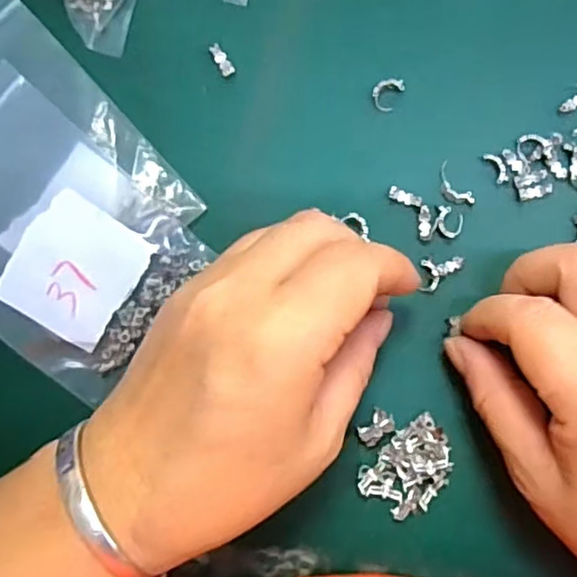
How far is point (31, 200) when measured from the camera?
0.259 m

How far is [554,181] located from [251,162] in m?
0.122

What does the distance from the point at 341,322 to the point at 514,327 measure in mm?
60

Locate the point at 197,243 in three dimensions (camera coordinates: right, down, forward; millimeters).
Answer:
(-36, -18, 254)

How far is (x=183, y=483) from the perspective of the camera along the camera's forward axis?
7.16 inches

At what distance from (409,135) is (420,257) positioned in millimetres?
49

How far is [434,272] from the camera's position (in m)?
0.245

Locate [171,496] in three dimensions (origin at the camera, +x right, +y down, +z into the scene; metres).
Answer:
(-0.032, 0.057, 0.182)

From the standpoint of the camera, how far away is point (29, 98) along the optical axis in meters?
0.255

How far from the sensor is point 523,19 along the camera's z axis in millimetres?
244

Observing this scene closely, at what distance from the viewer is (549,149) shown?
240 mm

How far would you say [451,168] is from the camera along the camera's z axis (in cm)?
24.6

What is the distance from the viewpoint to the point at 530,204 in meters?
0.245

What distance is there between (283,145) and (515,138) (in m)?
0.093

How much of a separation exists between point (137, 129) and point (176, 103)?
0.019 meters

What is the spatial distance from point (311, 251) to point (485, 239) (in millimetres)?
91

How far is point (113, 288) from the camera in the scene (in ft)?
0.835

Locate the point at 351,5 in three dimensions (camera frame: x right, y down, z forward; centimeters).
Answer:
(2.5, -11.4, 24.9)
